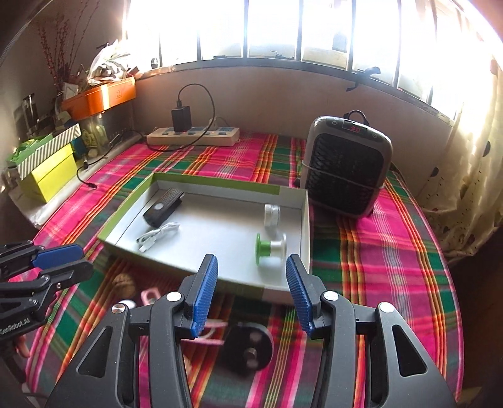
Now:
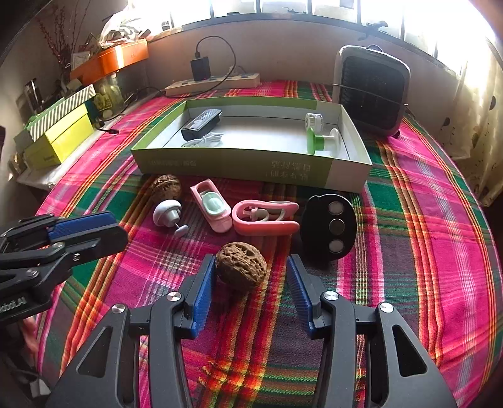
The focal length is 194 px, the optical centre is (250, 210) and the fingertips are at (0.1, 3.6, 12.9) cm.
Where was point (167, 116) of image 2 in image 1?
[134, 191]
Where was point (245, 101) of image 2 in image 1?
[208, 182]
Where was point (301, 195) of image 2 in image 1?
[238, 306]
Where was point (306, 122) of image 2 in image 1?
[264, 215]
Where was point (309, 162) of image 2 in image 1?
[241, 286]
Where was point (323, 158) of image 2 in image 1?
[254, 286]
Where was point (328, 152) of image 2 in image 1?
[274, 258]
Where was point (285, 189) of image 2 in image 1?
[223, 301]
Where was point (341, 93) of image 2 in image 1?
[309, 175]
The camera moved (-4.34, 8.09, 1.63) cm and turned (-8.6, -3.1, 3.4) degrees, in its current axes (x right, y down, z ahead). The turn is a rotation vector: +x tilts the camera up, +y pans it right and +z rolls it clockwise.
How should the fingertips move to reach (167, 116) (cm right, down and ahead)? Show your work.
In image 1: (134, 191)
Lens distortion: too large to triangulate
Estimated depth ≈ 22.7 cm
Right of the camera ≈ -11.4 cm
Down from the camera ≈ -13.0 cm
Offset = (right, down, depth) − fingertips = (-11.4, -13.0, 22.7) − (0.1, 3.6, 12.9) = (-11.5, -16.6, 9.8) cm
Between the fingers? no
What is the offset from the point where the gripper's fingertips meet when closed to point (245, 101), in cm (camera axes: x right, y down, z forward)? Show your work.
In image 1: (208, 182)
Lens distortion: too large to triangulate
Estimated depth ≈ 25.2 cm
Right of the camera ≈ -0.7 cm
Down from the camera ≈ -15.9 cm
Offset = (right, down, depth) − fingertips = (-0.7, -15.9, 25.2) − (0.1, 3.6, 12.9) = (-0.8, -19.5, 12.3) cm
Between the fingers? no
